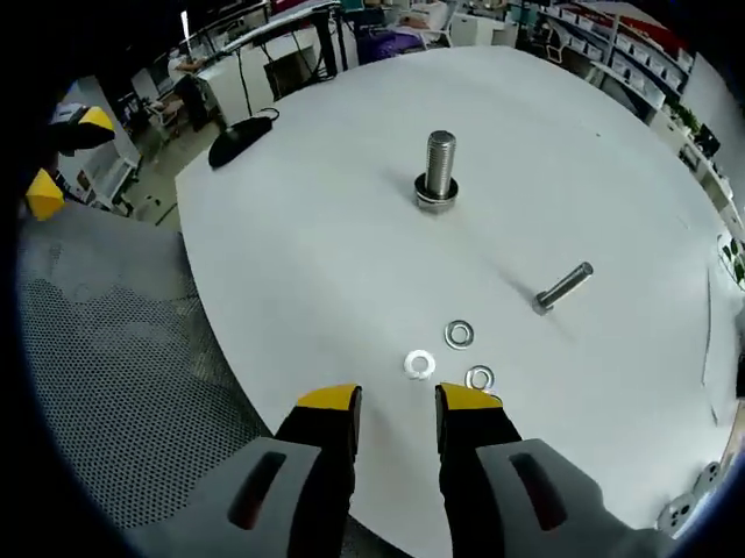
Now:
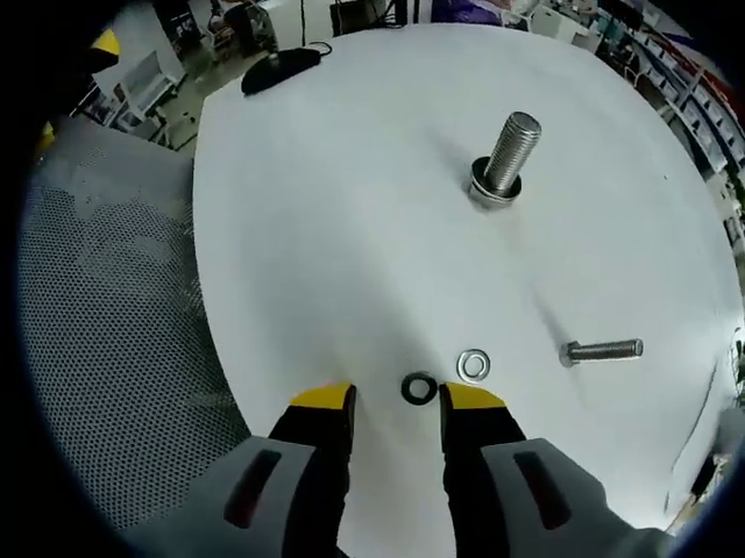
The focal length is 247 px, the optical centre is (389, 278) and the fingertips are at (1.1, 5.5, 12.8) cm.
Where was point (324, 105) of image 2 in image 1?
[284, 165]
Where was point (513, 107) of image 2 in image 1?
[437, 125]
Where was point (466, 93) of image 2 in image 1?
[398, 123]
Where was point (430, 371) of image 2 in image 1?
[422, 349]
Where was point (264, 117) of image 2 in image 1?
[235, 186]
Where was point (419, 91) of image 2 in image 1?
[359, 132]
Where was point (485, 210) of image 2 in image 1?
[434, 215]
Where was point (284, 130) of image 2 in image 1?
[256, 194]
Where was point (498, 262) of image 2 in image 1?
[455, 249]
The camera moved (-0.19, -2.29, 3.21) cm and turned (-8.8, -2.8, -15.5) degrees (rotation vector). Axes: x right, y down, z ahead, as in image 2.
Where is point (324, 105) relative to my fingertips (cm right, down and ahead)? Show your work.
In image 1: (284, 165)
Lens distortion: too large to triangulate
Estimated depth ≈ 18.8 cm
Right of the camera ≈ -6.3 cm
Down from the camera ≈ -16.7 cm
From the fingertips = (right, down, depth) − fingertips = (-6.3, -16.7, 18.8) − (1.1, 5.5, 12.8) = (-7.4, -22.2, 6.0) cm
Between the fingers? no
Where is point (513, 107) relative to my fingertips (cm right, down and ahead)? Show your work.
In image 1: (437, 125)
Lens distortion: too large to triangulate
Estimated depth ≈ 18.4 cm
Right of the camera ≈ 12.9 cm
Down from the camera ≈ -17.7 cm
From the fingertips = (right, down, depth) − fingertips = (12.9, -17.7, 18.4) − (1.1, 5.5, 12.8) = (11.8, -23.2, 5.6) cm
Between the fingers? no
